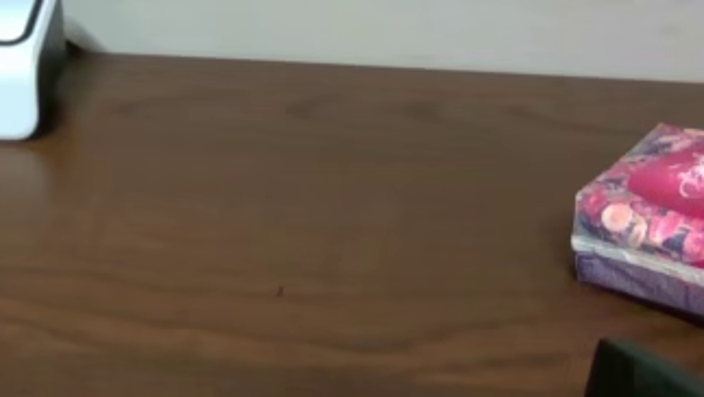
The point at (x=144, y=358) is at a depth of 316 millimeters.
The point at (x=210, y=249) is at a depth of 387 millimeters.
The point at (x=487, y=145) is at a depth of 525 millimeters.
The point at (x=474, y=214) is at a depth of 448 millimeters.
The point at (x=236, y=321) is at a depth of 345 millimeters.
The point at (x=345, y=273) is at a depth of 387 millimeters.
